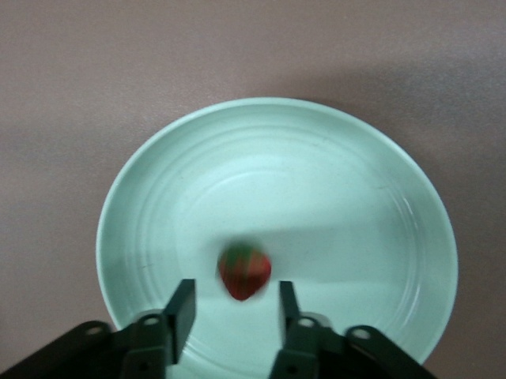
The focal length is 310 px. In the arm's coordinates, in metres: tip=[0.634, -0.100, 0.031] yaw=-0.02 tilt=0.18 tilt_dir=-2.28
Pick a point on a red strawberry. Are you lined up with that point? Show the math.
Red strawberry: pixel (243, 264)
Going straight down, the gripper lands at: (240, 292)
Error right in the picture ≈ 0.001 m
Error up in the picture ≈ 0.014 m
Picture right, in the arm's axes = (cos(yaw), sin(yaw)) = (cos(-0.02), sin(-0.02)) = (1.000, -0.020)
Picture up, in the arm's axes = (-sin(yaw), cos(yaw)) = (0.020, 1.000)
Move = error right × picture right + error up × picture up = 0.001 × (1.000, -0.020) + 0.014 × (0.020, 1.000) = (0.001, 0.014) m
Target = tip + move = (0.634, -0.100) + (0.001, 0.014) = (0.635, -0.086) m
Length of the move = √(0.001² + 0.014²) = 0.014 m
Lined up (within 0.02 m)? 0.014 < 0.02, so yes
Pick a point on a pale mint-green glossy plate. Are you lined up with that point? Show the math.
Pale mint-green glossy plate: pixel (294, 175)
Going straight down, the gripper lands at: (240, 292)
Error right in the picture ≈ 0.032 m
Error up in the picture ≈ 0.067 m
Picture right, in the arm's axes = (cos(yaw), sin(yaw)) = (cos(-0.02), sin(-0.02)) = (1.000, -0.020)
Picture up, in the arm's axes = (-sin(yaw), cos(yaw)) = (0.020, 1.000)
Move = error right × picture right + error up × picture up = 0.032 × (1.000, -0.020) + 0.067 × (0.020, 1.000) = (0.033, 0.066) m
Target = tip + move = (0.634, -0.100) + (0.033, 0.066) = (0.667, -0.034) m
Length of the move = √(0.033² + 0.066²) = 0.074 m
Lined up (within 0.02 m)? 0.074 ≥ 0.02, so no
